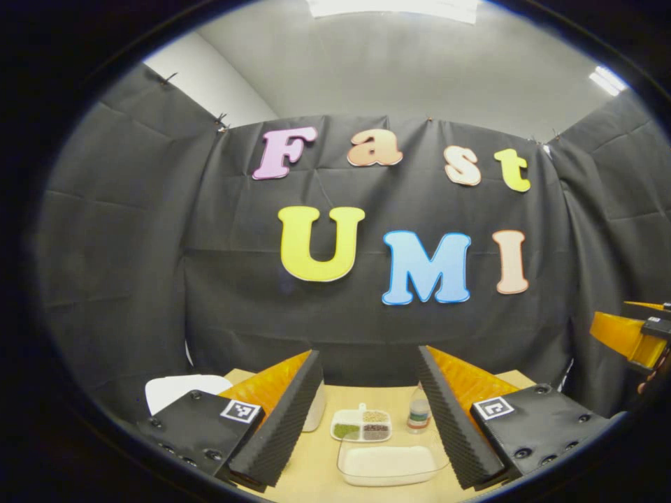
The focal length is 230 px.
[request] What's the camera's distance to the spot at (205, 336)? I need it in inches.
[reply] 34.8
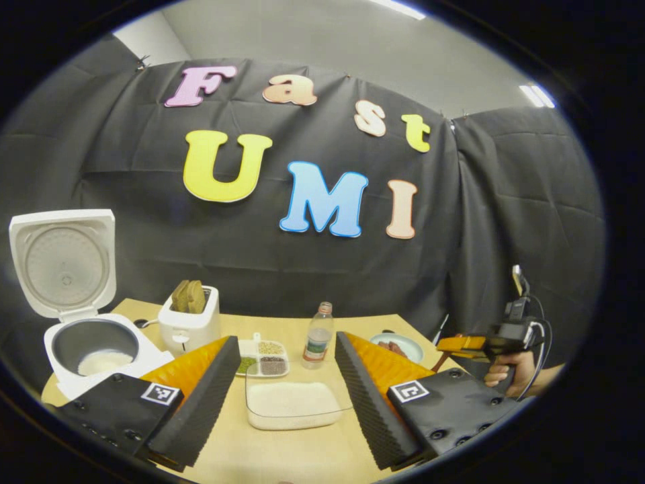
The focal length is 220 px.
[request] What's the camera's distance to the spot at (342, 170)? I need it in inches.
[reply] 35.4
